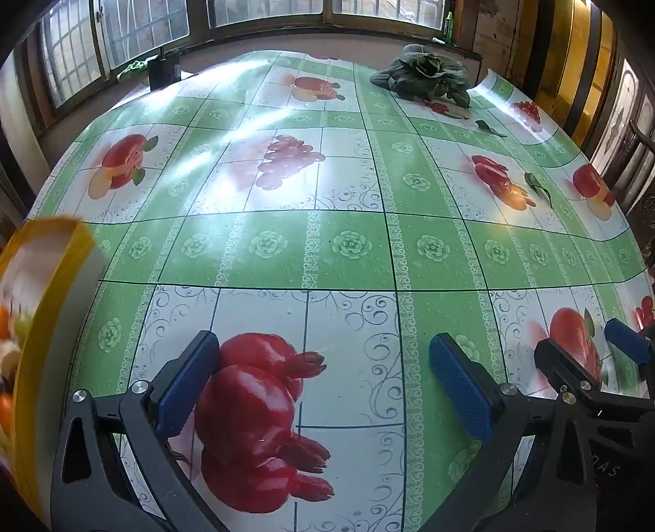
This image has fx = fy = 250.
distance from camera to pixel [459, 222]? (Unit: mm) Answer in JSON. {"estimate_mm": 161}
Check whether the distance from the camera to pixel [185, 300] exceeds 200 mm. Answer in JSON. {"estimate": false}
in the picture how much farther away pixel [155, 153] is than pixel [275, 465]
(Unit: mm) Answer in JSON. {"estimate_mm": 121}
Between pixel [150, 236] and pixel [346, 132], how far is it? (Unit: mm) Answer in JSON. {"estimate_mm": 206}
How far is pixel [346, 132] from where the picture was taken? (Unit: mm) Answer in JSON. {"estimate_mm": 233}
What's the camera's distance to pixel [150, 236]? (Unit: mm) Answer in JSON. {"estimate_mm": 154}
